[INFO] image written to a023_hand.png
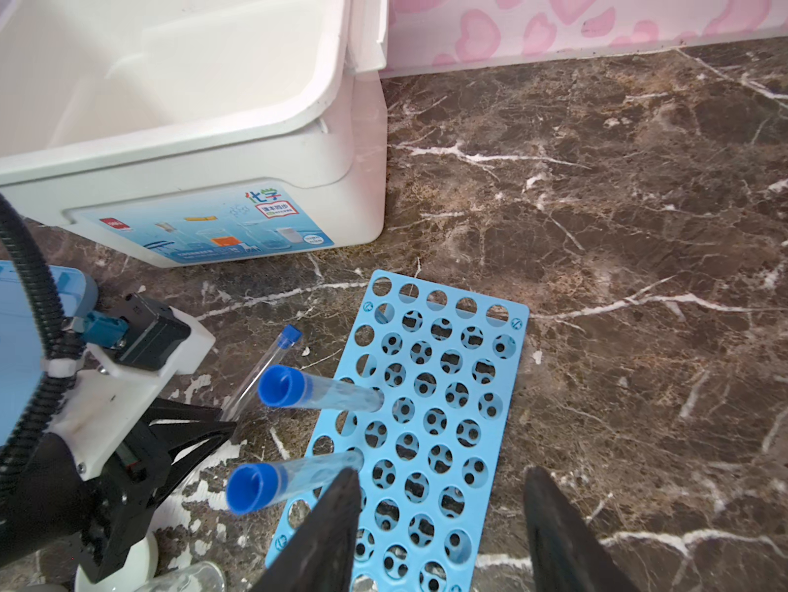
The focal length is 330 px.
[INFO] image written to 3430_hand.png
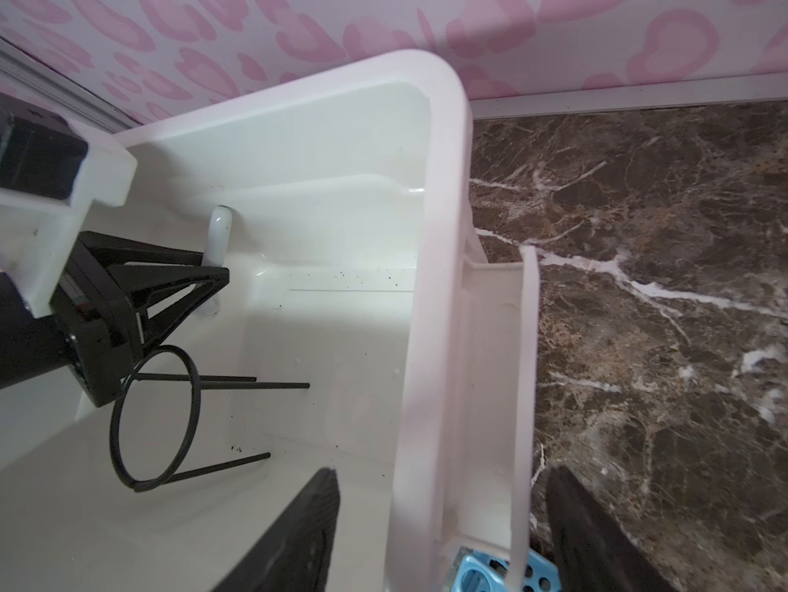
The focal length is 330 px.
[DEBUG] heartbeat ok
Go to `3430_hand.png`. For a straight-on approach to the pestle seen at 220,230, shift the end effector 16 centimetres to the left and 2 centimetres up.
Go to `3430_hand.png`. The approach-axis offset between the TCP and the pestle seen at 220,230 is 18 centimetres.
